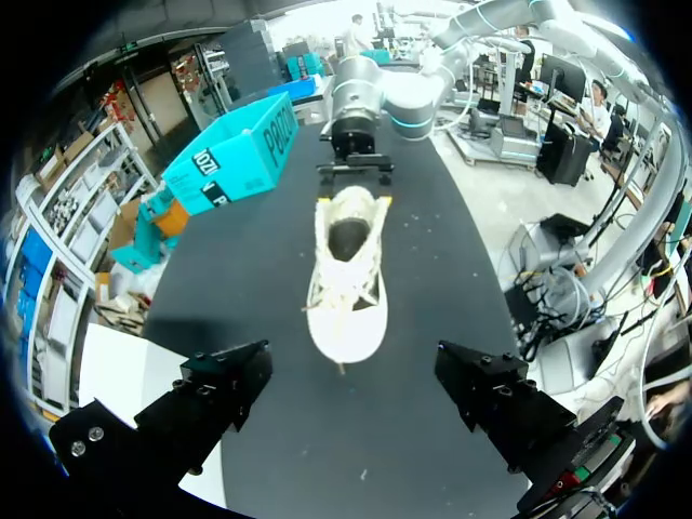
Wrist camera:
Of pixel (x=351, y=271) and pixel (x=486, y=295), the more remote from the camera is pixel (x=486, y=295).
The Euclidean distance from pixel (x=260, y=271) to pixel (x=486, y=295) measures 14in.
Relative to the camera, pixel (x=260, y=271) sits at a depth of 14in.
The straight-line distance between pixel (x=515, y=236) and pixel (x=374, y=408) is 43in.
